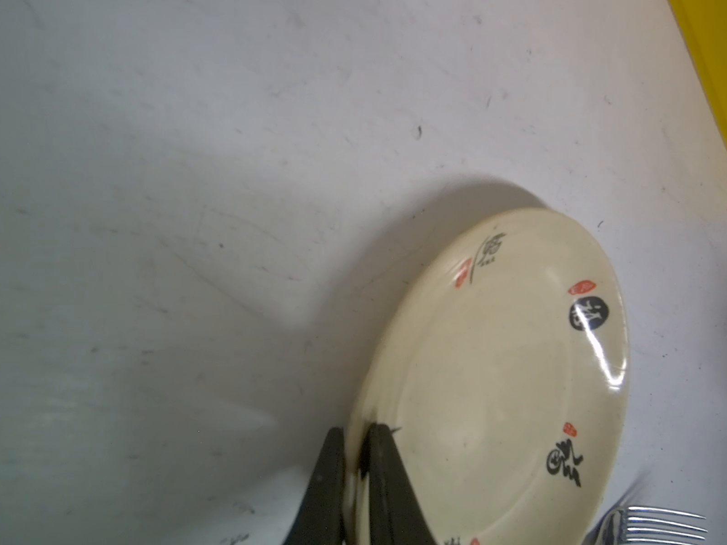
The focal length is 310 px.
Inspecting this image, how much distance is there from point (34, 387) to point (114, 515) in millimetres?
36

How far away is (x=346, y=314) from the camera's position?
9.8cm

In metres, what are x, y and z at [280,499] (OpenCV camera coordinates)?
(-0.026, 0.066, 0.096)

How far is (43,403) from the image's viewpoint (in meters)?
0.067

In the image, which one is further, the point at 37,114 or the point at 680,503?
the point at 680,503

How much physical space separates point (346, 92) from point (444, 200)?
0.153 ft

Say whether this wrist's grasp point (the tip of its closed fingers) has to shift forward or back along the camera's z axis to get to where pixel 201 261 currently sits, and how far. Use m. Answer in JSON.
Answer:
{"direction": "back", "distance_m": 0.017}

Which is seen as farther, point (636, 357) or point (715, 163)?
point (715, 163)

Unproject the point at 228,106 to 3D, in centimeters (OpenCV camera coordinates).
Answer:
(-3.4, -3.9, 7.6)

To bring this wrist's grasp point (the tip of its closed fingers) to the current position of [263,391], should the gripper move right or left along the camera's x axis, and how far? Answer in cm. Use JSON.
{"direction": "left", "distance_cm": 2.7}

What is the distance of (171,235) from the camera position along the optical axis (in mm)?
74

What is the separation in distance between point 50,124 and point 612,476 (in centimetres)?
28.7

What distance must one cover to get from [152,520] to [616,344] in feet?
0.714

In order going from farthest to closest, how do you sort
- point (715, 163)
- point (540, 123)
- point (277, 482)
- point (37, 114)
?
point (715, 163) > point (540, 123) > point (277, 482) > point (37, 114)

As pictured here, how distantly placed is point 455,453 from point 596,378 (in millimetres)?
106

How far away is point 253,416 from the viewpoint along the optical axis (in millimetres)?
89

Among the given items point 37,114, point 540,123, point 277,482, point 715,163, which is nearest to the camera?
point 37,114

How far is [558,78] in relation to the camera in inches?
5.15

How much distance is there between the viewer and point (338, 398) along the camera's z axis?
0.330 feet

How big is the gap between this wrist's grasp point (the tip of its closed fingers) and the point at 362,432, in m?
0.004

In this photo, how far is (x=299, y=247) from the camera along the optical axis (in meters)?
0.088

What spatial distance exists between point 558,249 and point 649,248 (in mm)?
91

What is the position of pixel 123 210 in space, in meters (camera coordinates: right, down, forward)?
(-0.055, -0.013, 0.069)

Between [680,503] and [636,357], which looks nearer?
[636,357]

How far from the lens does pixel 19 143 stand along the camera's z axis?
6.1cm

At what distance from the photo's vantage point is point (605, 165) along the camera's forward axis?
0.502 ft

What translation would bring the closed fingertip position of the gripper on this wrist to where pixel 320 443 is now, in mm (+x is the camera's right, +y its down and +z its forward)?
(-12, 2, 5)
